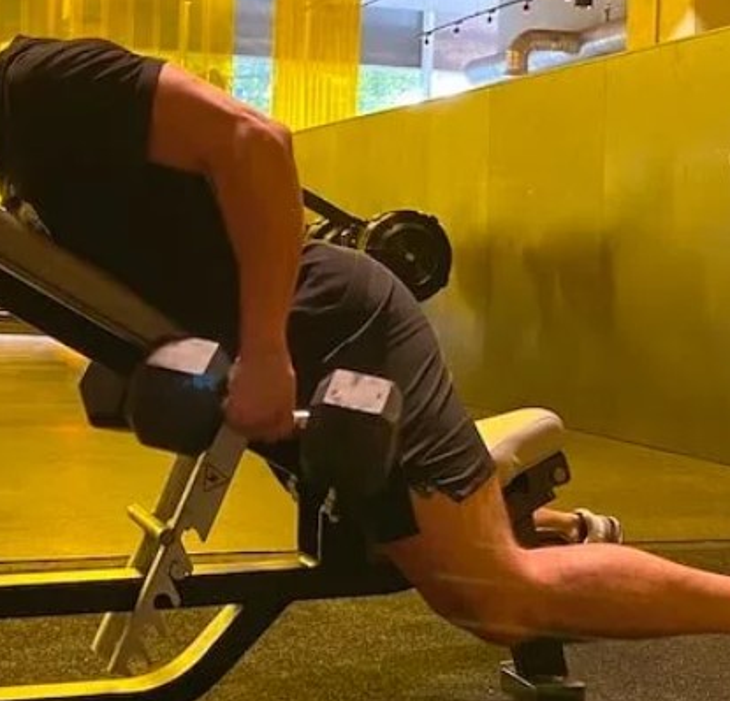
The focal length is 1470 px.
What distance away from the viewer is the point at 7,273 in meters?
1.70

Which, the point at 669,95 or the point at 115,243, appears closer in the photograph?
the point at 115,243

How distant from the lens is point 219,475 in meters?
1.78

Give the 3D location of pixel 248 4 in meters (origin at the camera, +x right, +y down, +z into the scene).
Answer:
(-1.14, -3.38, 14.45)

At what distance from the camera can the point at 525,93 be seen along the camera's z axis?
7.02 meters

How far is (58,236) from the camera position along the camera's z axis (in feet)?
5.78

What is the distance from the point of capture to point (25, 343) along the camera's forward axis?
1162cm

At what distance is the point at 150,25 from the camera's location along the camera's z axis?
12.1m

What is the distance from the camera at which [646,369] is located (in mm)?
6009

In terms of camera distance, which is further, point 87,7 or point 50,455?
point 87,7

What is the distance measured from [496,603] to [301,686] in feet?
2.05

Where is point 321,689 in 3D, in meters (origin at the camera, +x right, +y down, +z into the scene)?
(-0.07, 0.55, 2.34)

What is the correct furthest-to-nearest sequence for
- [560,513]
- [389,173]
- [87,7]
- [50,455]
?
1. [87,7]
2. [389,173]
3. [50,455]
4. [560,513]

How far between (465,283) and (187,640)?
5.14m

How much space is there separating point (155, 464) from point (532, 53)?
419 inches

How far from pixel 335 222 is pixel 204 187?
3.57 m

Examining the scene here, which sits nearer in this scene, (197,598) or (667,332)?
(197,598)

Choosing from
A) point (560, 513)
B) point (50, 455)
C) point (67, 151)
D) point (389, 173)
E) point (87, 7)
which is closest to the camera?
point (67, 151)

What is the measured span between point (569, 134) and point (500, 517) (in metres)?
4.96

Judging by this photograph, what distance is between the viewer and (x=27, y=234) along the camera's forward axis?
5.52ft

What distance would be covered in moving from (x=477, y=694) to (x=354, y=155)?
683 centimetres

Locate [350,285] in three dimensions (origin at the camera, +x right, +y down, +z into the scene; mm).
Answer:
(-18, -82, 1873)

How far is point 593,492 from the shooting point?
4.64 metres
